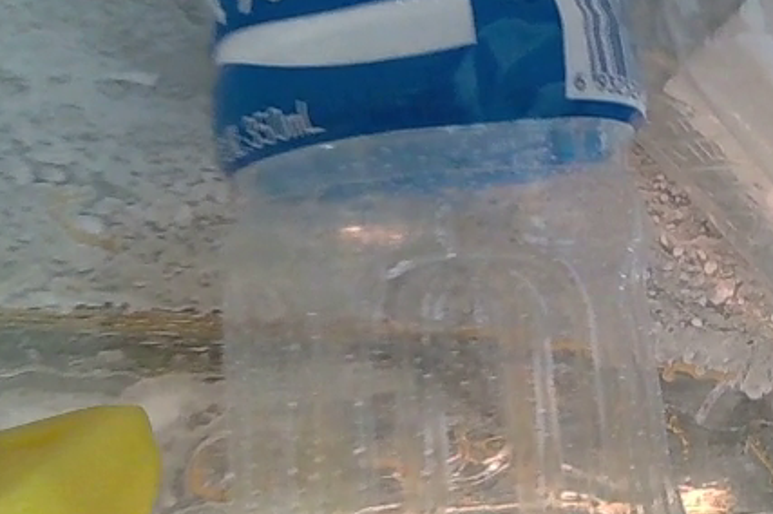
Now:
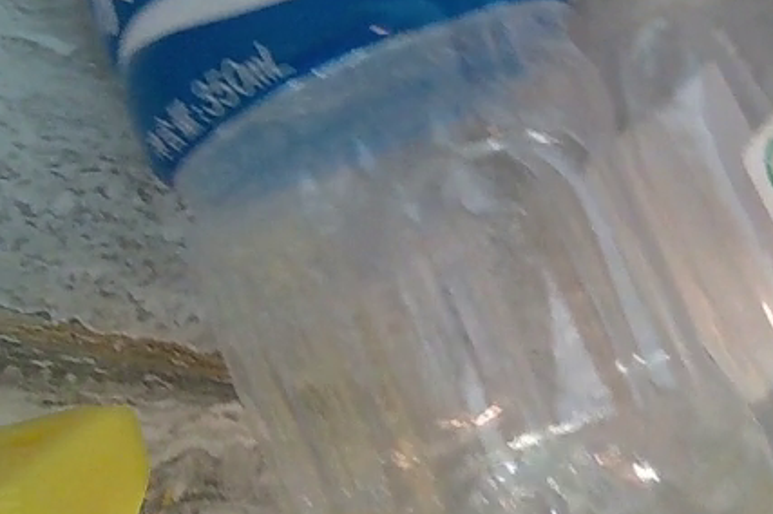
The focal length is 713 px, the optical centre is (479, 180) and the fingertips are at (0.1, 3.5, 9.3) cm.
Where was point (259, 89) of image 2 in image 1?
[294, 139]
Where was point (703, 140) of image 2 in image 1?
[770, 62]
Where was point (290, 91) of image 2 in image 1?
[318, 149]
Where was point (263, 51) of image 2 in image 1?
[301, 108]
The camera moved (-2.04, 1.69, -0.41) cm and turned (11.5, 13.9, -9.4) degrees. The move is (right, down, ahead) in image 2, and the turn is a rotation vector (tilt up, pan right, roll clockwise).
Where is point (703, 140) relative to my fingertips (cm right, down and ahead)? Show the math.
Match in image 1: (770, 62)
Lens distortion: small
Without the rotation = (770, 62) rotated by (-11.5, -13.9, 9.4) degrees = (585, 241)
Parallax in x = 585 - 703 = -118 px
Pixels from centre = 585 - 479 = 106 px
Depth = (focal length * move right - pixels from centre * move ahead) / parallax = (713 * (-2.04) - 106 * (-0.41)) / (-118) = (-1454.52 - (-43.46)) / (-118) = -1411.06 / (-118) = 12.0 cm
Right of the camera = (x - centre x) * depth / focal length = (703 - 479) * 12.0 / 713 = 3.8 cm
Down from the camera = (y - centre y) * depth / focal length = (140 - 180) * 12.0 / 713 = -0.7 cm
From the fingertips = (right, down, depth) - fingertips = (3.8, -0.7, 12.0) - (0.1, 3.5, 9.3) = (3.7, -4.2, 2.7) cm
Between the fingers? no
